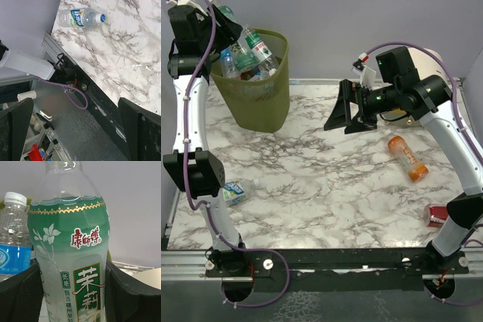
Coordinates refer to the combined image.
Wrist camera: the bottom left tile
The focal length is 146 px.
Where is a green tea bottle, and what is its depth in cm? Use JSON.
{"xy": [68, 237], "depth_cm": 8.7}
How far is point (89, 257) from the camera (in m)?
0.10
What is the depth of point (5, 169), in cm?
27.0
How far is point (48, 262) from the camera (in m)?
0.10
